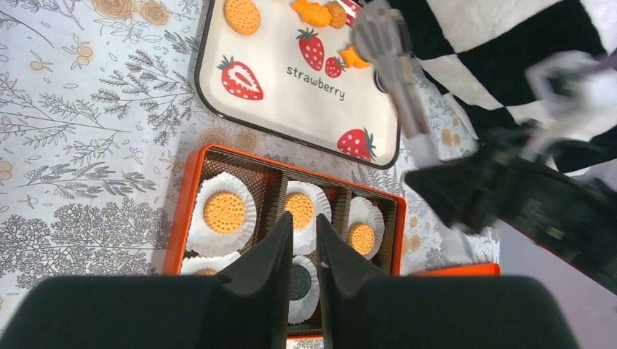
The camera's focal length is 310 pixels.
**Is the orange-yellow cookie seen at 223,210 too big across to fit between gripper fingers set to 0.09 m? Reply YES or NO.**
NO

**To get to the orange-yellow cookie seen at 223,210, what vertical direction in the photo does the yellow cookie seen at 243,16 need to move in?**
down

**How should the strawberry-print tray seen at 275,83 be displaced, using the camera's left/right, up/down and forward/back directions, so that it sits where the orange-yellow cookie seen at 223,210 is?**
left 0.053 m, down 0.168 m, back 0.063 m

